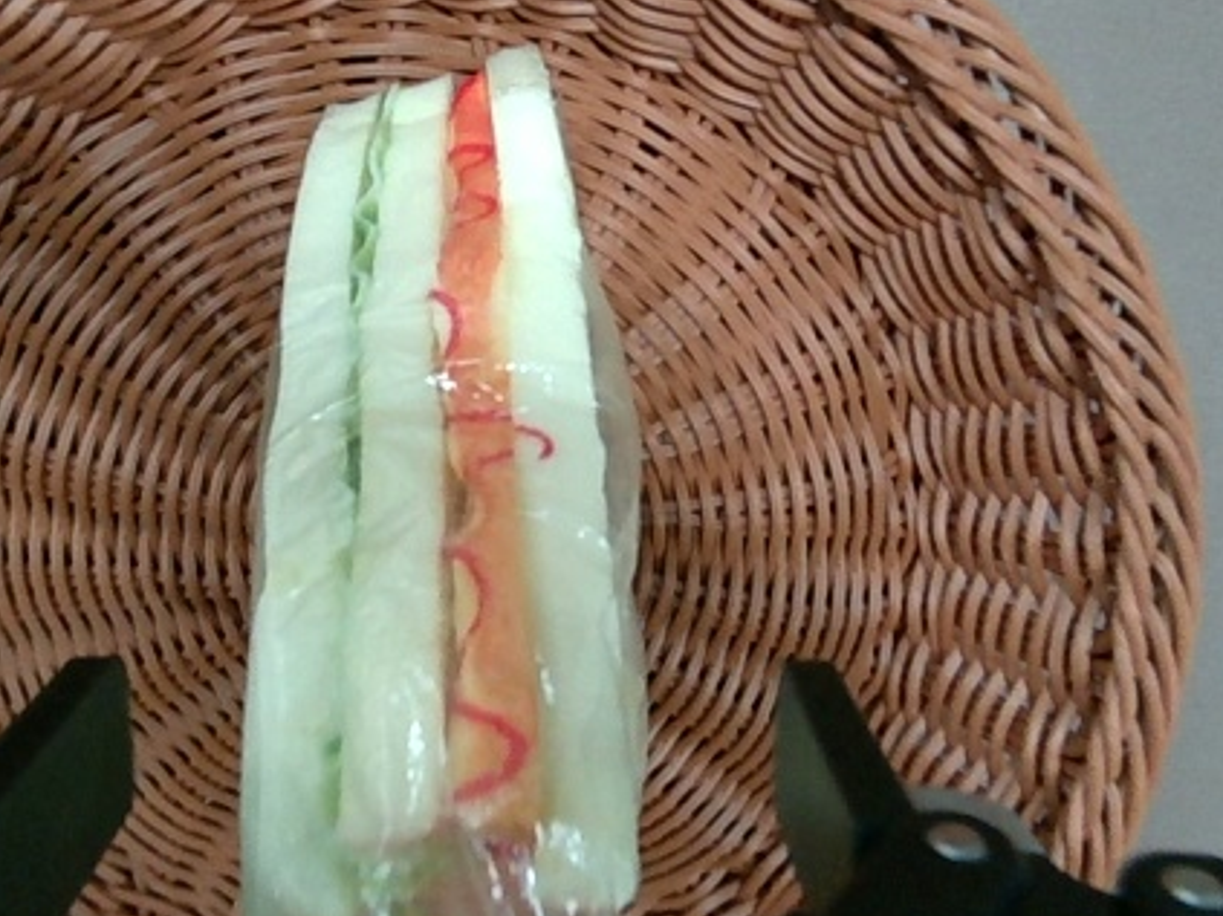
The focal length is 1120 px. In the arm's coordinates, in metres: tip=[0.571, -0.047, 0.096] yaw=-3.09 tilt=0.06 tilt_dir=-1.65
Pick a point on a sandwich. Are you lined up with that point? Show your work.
Sandwich: at (452, 538)
Going straight down, the gripper lands at: (462, 680)
Error right in the picture: about 0.000 m
Error up in the picture: about 0.026 m
Picture right, in the arm's axes = (cos(yaw), sin(yaw)) = (cos(-3.09), sin(-3.09)) = (-0.999, -0.052)
Picture up, in the arm's axes = (-sin(yaw), cos(yaw)) = (0.052, -0.999)
Move = error right * picture right + error up * picture up = 0.000 * (-0.999, -0.052) + 0.026 * (0.052, -0.999) = (0.001, -0.026) m
Goal = tip + move = (0.571, -0.047) + (0.001, -0.026) = (0.572, -0.073) m
Distance to move = sqrt(0.001^2 + (-0.026)^2) = 0.026 m
Lined up (within 0.02 m)? 0.026 >= 0.02, so no
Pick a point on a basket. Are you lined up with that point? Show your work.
Basket: at (886, 307)
Going straight down, the gripper lands at: (462, 680)
Error right in the picture: about 0.085 m
Error up in the picture: about 0.046 m
Picture right, in the arm's axes = (cos(yaw), sin(yaw)) = (cos(-3.09), sin(-3.09)) = (-0.999, -0.052)
Picture up, in the arm's axes = (-sin(yaw), cos(yaw)) = (0.052, -0.999)
Move = error right * picture right + error up * picture up = 0.085 * (-0.999, -0.052) + 0.046 * (0.052, -0.999) = (-0.083, -0.050) m
Goal = tip + move = (0.571, -0.047) + (-0.083, -0.050) = (0.488, -0.097) m
Distance to move = sqrt((-0.083)^2 + (-0.050)^2) = 0.097 m
Lined up (within 0.02 m)? 0.097 >= 0.02, so no
